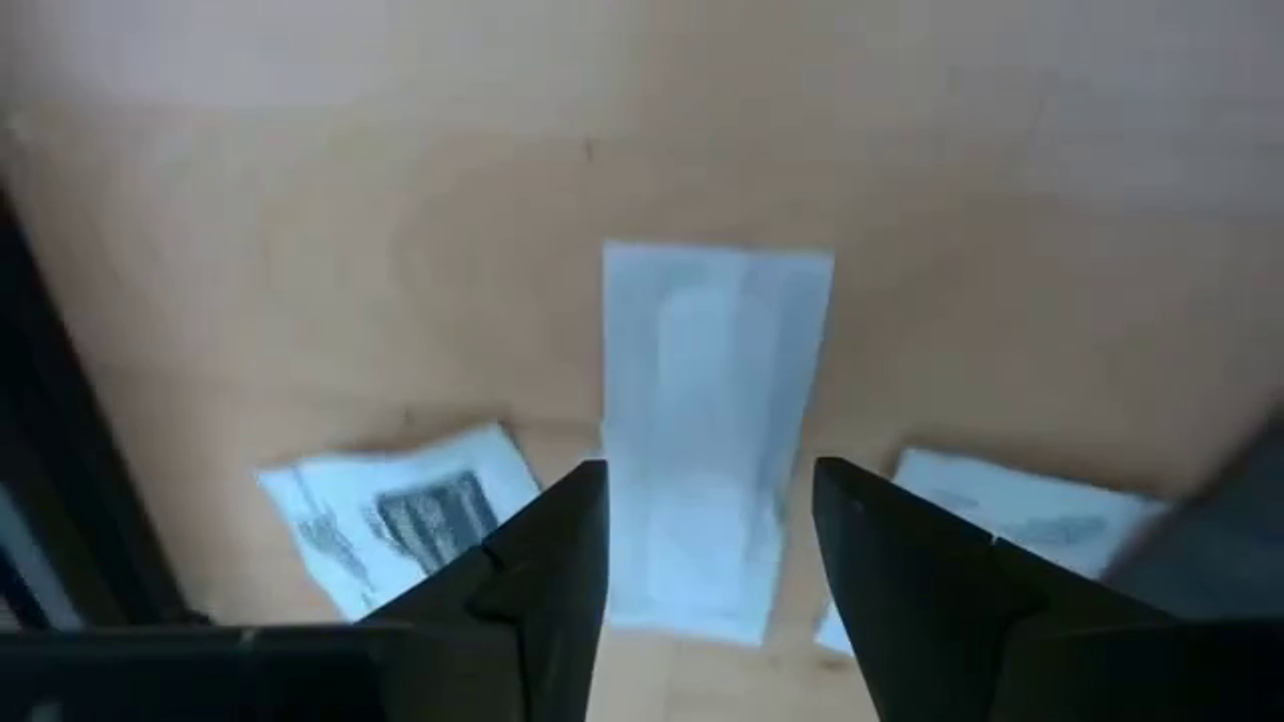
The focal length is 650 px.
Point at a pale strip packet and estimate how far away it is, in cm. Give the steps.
Position in the image: (715, 434)
Edges: (603, 436), (797, 450)
Apparent size = √((797 - 603)² + (450 - 436)²) = 195 px
Real size ≈ 3.4 cm
Depth = focal length × real size / apparent size = 650 × 3.4 / 195 = 11.3 cm
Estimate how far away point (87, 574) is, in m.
0.12
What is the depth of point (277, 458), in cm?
12.4
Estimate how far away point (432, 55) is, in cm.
8.5
